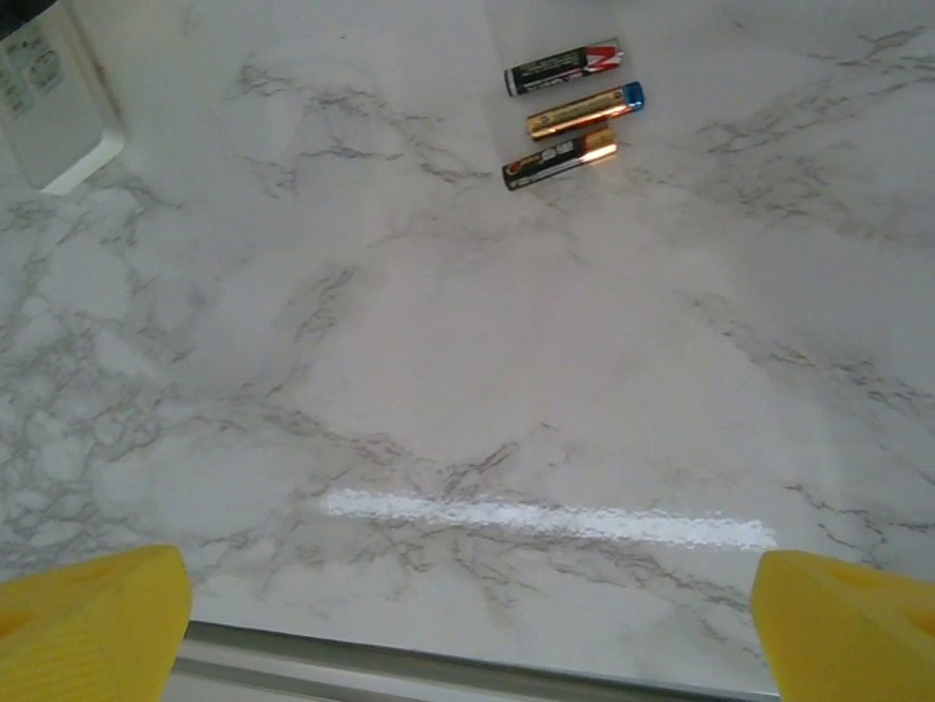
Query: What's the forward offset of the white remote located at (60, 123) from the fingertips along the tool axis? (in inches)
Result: ~8.8 in
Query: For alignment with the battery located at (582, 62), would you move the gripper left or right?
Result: Right
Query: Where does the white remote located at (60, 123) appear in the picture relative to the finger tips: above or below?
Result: Above
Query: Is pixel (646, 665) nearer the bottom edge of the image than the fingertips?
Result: Yes
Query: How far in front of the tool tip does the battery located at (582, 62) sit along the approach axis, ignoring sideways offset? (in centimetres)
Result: ~16.4 cm
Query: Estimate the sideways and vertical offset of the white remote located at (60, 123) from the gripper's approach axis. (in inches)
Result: 7.8 in left, 2.3 in up
